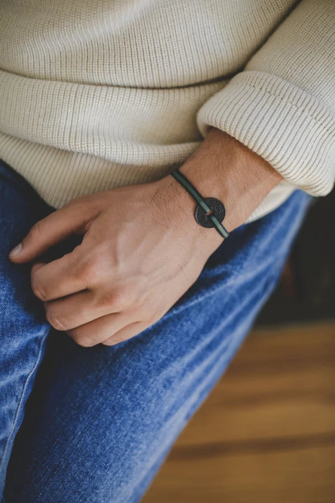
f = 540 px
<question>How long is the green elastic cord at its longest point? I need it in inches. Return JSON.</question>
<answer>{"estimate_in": 2.5}</answer>
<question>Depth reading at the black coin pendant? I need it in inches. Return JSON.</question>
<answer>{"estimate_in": 15.6}</answer>
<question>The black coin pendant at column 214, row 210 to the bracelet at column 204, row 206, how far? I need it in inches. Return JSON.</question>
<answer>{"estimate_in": 0.3}</answer>
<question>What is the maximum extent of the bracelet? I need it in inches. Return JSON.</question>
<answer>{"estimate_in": 2.5}</answer>
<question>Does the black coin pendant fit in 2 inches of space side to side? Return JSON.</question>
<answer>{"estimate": true}</answer>
